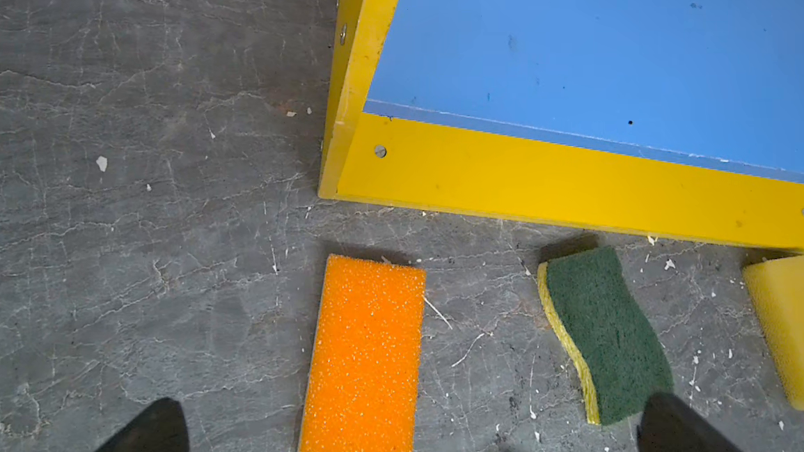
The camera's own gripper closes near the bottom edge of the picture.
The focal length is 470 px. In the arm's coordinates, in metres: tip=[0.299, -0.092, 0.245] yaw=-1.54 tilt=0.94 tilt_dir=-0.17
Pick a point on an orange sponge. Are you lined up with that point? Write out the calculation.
Orange sponge: pixel (358, 427)
Where the gripper would land if lowered straight down: (323, 414)
Gap right in the picture: about 0.022 m
Gap up in the picture: about -0.008 m
Picture right, in the arm's axes = (cos(yaw), sin(yaw)) = (cos(-1.54), sin(-1.54)) = (0.031, -1.000)
Picture up, in the arm's axes = (-sin(yaw), cos(yaw)) = (1.000, 0.031)
Move = gap right * picture right + gap up * picture up = 0.022 * (0.031, -1.000) + (-0.008) * (1.000, 0.031) = (-0.007, -0.022) m
Goal = tip + move = (0.299, -0.092) + (-0.007, -0.022) = (0.292, -0.114) m
Distance to move = sqrt((-0.007)^2 + (-0.022)^2) = 0.023 m
Lined up (within 0.02 m)? 0.023 >= 0.02, so no
